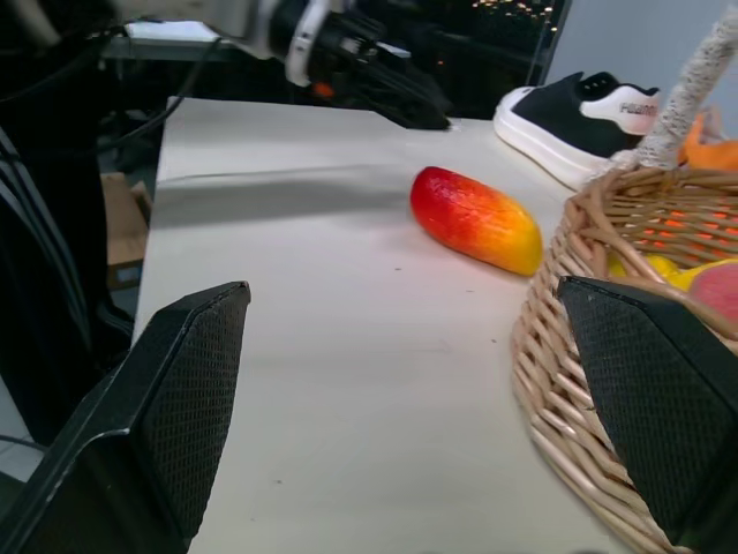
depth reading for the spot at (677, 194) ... 25.1 cm
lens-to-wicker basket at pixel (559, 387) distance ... 18.8 cm
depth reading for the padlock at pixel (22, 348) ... not visible
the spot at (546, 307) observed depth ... 20.3 cm
